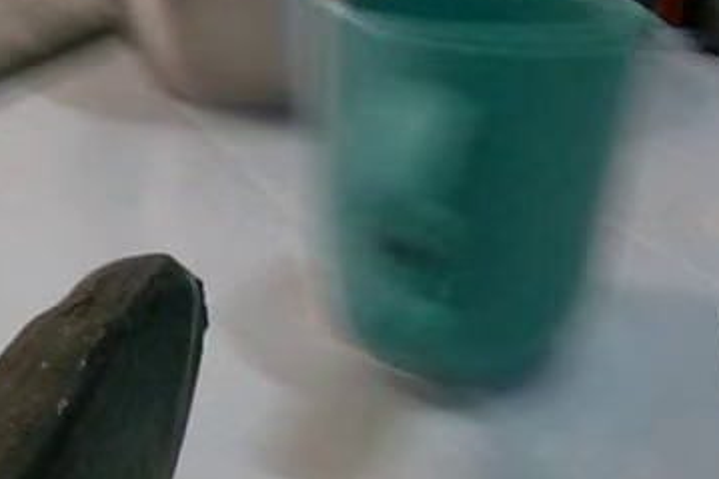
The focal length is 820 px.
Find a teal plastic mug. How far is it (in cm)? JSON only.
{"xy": [463, 171], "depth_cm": 16.8}
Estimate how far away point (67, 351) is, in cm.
7.2
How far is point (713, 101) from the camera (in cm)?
46.7
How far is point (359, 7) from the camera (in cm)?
19.9
